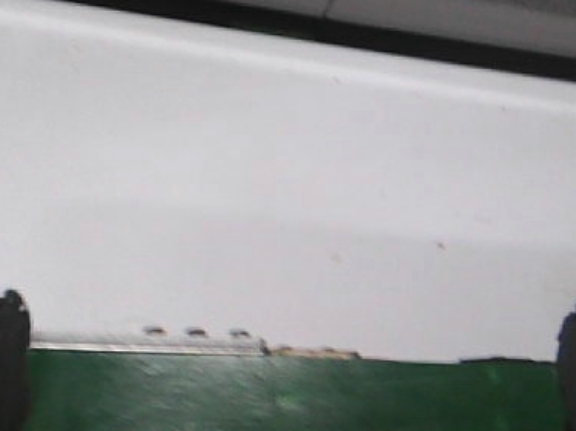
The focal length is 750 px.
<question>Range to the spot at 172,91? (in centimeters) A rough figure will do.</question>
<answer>That's 35 centimeters.</answer>
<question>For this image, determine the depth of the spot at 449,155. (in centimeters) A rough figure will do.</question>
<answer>Maybe 38 centimeters.</answer>
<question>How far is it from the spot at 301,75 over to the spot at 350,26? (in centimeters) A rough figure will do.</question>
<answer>5 centimeters</answer>
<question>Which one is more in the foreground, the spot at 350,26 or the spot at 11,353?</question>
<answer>The spot at 11,353 is closer.</answer>
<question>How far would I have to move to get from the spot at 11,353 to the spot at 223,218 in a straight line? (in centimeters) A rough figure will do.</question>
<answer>About 23 centimeters.</answer>
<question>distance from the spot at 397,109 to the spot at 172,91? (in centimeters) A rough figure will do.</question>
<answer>Estimated: 12 centimeters.</answer>
